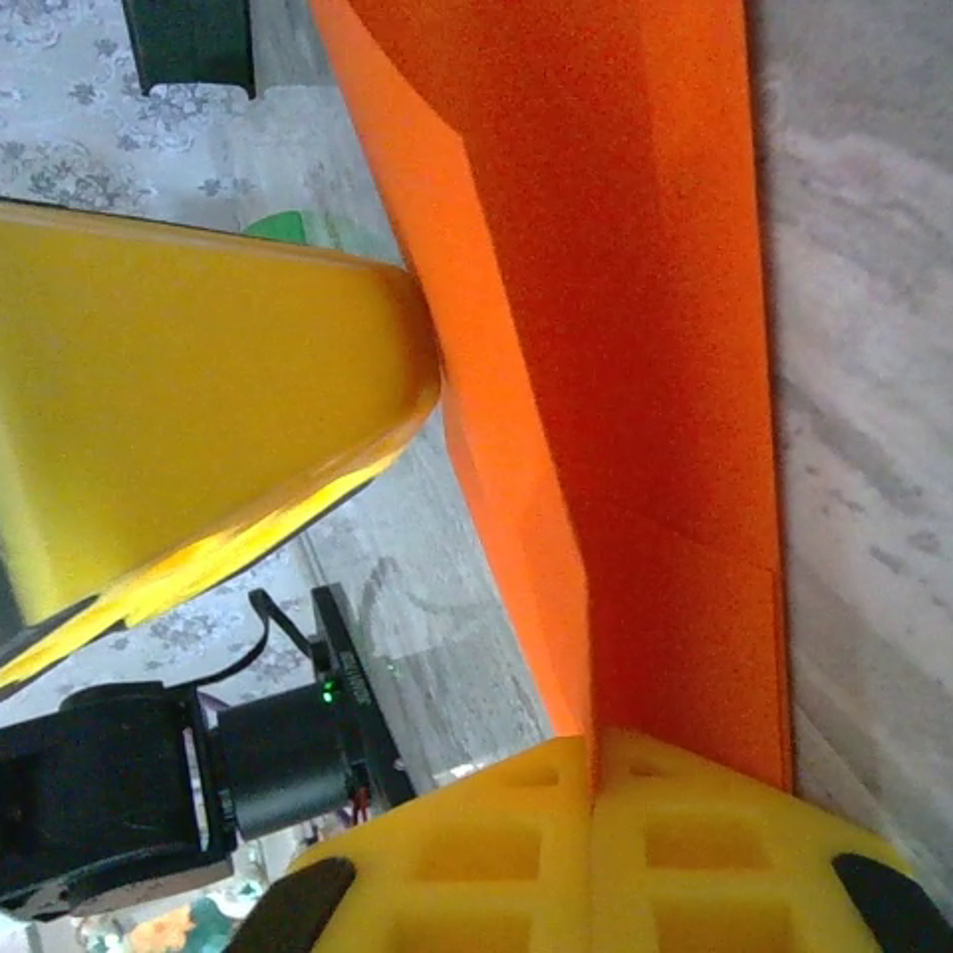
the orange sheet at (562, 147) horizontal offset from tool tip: 3 mm left
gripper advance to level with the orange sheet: 10 mm
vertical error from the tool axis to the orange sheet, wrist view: 69 mm up
